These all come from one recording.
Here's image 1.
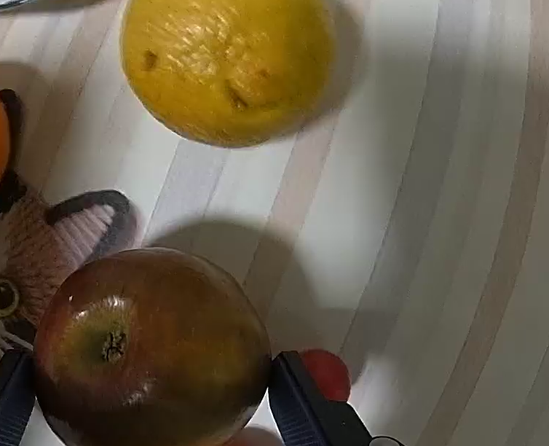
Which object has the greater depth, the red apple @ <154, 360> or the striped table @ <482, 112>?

the striped table

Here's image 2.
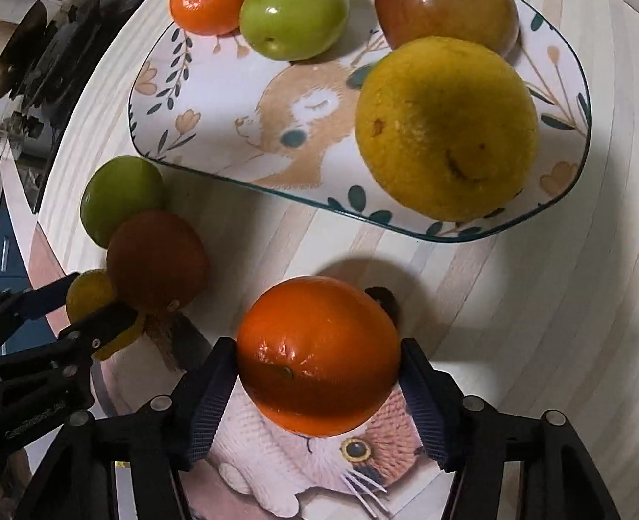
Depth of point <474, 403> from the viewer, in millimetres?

about 72 millimetres

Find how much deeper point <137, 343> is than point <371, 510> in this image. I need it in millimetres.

about 58 millimetres

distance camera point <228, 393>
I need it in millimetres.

about 100 millimetres

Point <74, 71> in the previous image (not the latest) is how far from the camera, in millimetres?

about 155 millimetres

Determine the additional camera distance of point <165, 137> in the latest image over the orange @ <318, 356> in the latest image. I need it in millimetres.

about 73 millimetres

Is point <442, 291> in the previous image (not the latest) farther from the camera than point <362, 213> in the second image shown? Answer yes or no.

yes

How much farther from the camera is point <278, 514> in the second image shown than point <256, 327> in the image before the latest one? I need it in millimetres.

35 millimetres

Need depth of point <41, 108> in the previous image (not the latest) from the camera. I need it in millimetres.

about 154 millimetres

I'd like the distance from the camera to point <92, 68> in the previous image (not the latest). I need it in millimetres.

about 156 millimetres

